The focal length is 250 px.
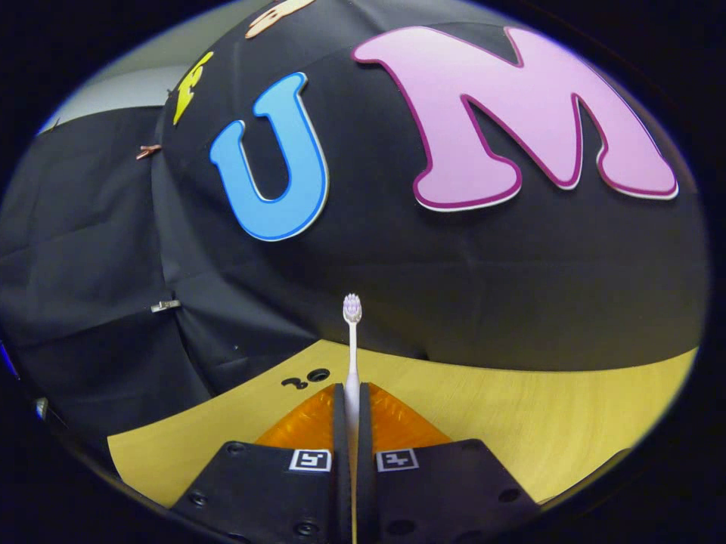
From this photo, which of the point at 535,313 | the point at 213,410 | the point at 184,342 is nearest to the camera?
the point at 535,313

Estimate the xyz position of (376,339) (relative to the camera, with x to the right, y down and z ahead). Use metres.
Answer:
(0.028, 0.151, 0.464)

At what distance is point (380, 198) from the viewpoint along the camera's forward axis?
29.8 cm

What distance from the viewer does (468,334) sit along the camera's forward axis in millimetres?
332

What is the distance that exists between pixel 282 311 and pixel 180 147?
2.096ft

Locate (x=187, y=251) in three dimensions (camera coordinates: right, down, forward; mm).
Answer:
(-574, -84, 650)

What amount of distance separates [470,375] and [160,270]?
1.05 m

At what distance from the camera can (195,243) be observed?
24.47 inches

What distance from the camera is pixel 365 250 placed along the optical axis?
0.35 m

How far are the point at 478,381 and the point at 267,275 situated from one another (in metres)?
0.50

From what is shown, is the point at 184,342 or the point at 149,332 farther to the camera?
the point at 184,342

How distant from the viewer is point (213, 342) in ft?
2.34

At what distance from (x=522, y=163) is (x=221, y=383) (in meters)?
1.11

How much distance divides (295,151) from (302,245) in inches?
7.26

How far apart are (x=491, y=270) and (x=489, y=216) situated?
0.07 meters

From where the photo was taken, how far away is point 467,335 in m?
0.34

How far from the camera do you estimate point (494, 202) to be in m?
0.22

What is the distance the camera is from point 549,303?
0.782 ft

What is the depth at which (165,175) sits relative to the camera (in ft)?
1.92

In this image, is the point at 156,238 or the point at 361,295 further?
the point at 156,238

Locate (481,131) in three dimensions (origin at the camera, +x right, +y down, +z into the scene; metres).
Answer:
(0.127, -0.165, 0.191)

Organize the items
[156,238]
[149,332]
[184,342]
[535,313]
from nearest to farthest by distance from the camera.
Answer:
1. [535,313]
2. [149,332]
3. [156,238]
4. [184,342]

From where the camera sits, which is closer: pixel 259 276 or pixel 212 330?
pixel 259 276
